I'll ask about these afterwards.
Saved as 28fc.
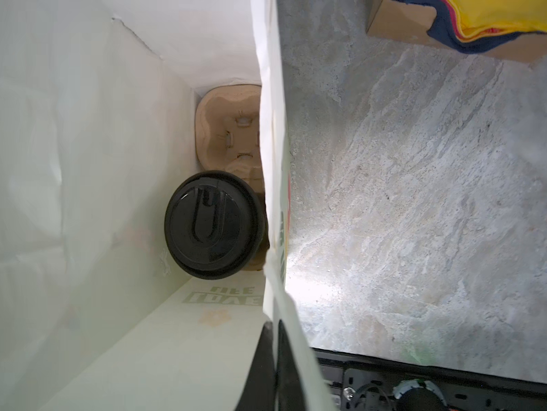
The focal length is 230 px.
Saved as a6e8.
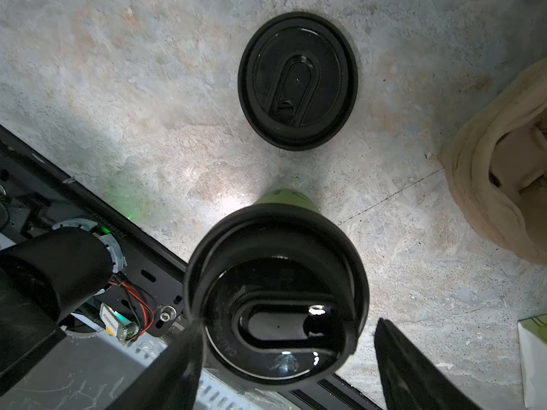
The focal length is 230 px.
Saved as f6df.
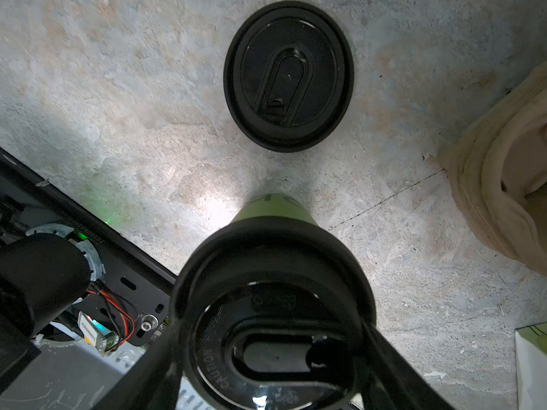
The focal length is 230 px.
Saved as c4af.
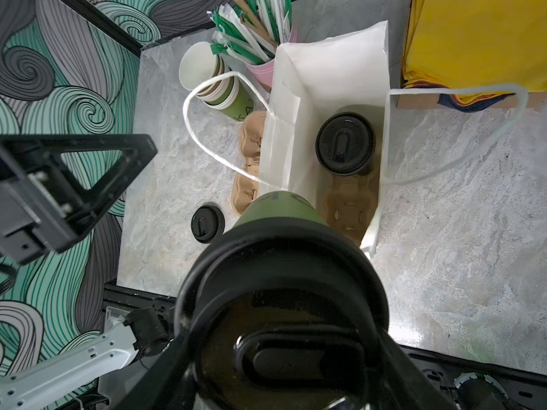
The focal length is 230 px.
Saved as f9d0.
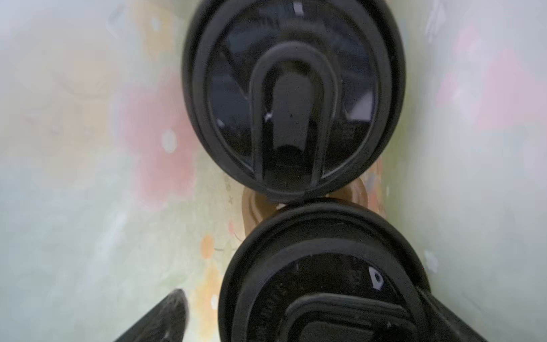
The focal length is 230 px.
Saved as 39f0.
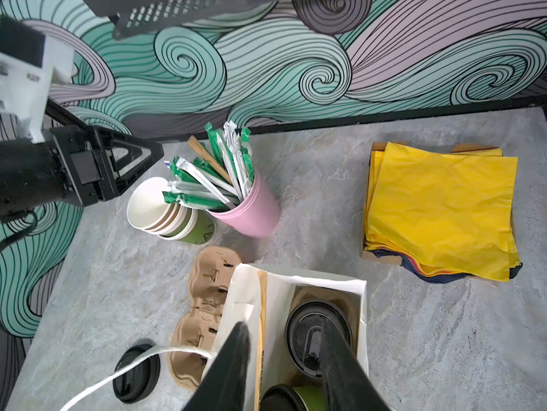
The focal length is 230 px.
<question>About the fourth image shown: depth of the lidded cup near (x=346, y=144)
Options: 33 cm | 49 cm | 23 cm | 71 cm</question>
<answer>33 cm</answer>
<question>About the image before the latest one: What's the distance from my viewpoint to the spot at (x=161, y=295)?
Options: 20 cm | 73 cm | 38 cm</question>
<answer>20 cm</answer>
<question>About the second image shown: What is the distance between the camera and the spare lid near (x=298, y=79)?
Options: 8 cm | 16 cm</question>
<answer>16 cm</answer>
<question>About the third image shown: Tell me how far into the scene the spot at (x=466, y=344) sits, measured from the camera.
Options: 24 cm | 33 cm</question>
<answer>24 cm</answer>
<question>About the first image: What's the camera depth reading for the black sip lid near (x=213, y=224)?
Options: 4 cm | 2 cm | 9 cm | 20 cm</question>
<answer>20 cm</answer>
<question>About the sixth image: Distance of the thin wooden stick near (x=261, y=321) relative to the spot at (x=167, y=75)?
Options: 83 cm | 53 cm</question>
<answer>53 cm</answer>
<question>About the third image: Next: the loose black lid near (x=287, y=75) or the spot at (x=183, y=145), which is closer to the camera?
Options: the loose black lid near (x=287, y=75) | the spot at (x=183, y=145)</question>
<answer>the loose black lid near (x=287, y=75)</answer>
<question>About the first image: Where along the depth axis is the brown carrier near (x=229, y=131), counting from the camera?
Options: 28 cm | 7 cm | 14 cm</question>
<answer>28 cm</answer>
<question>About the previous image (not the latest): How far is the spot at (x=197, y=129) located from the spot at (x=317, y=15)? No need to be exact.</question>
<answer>7 cm</answer>
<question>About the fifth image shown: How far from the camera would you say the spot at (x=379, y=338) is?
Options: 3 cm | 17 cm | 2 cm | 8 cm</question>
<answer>8 cm</answer>
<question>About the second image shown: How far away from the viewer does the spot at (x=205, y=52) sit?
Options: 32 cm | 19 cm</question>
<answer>19 cm</answer>
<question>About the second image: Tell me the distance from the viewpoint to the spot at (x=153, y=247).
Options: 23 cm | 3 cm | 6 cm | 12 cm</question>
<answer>23 cm</answer>
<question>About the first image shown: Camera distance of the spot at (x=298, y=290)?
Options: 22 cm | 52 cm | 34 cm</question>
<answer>34 cm</answer>
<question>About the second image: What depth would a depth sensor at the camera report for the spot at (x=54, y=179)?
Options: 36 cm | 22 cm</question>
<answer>22 cm</answer>
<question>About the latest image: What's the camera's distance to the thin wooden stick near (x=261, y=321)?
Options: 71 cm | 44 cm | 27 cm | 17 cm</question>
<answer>27 cm</answer>
